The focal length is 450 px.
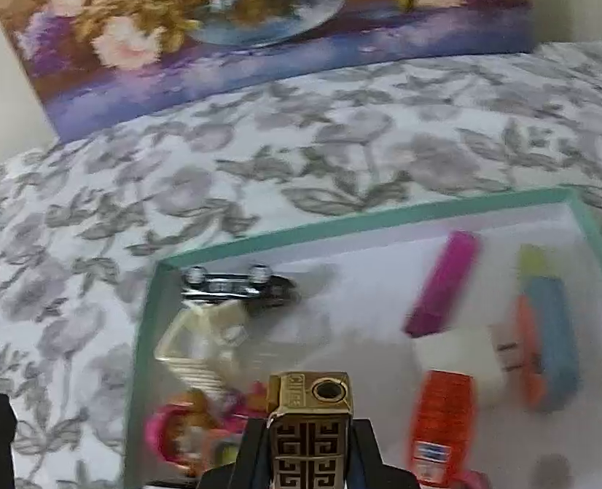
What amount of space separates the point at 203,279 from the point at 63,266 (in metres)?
0.187

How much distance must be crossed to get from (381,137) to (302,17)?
0.575 ft

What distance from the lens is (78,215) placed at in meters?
0.423

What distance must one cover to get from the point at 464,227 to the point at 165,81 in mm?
381

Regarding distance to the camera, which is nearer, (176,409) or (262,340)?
(176,409)

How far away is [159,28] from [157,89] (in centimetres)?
7.8

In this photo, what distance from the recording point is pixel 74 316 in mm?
334

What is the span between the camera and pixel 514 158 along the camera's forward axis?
331 mm

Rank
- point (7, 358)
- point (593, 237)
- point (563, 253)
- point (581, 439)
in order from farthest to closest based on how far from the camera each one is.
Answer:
point (7, 358), point (563, 253), point (593, 237), point (581, 439)

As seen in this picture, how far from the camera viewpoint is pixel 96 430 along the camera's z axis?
26.3 cm

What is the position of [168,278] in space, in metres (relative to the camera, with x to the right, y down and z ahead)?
(-0.094, 0.022, 0.309)

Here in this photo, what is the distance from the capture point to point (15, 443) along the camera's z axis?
0.886 feet

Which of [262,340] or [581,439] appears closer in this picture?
[581,439]

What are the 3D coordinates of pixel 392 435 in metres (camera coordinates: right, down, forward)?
(0.049, 0.100, 0.219)

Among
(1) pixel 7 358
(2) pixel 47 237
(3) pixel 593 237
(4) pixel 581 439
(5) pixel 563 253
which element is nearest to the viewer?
(4) pixel 581 439

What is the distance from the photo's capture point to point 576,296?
242mm

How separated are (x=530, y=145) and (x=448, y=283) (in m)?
0.169

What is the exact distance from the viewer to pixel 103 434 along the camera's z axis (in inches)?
10.23

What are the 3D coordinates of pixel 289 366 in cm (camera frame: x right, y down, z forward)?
(-0.7, 7.2, 25.9)

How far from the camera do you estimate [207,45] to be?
0.461m

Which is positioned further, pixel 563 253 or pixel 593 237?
pixel 563 253

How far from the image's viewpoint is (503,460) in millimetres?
195

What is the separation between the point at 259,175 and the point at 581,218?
0.253m
